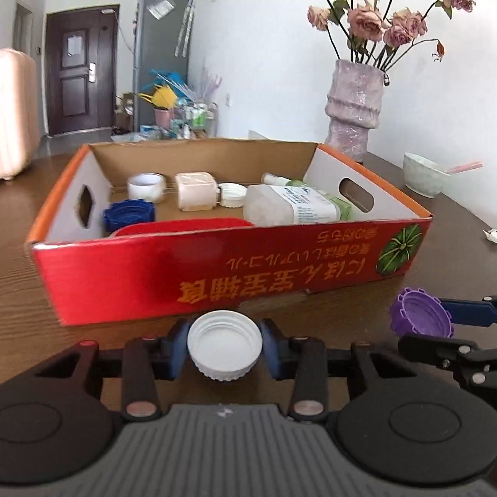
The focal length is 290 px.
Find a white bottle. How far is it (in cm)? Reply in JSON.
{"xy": [269, 206], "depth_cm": 26.5}
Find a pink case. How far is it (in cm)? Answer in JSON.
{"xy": [3, 109], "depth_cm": 30.9}
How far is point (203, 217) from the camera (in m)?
0.313
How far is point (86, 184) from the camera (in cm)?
25.8
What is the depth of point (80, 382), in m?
0.067
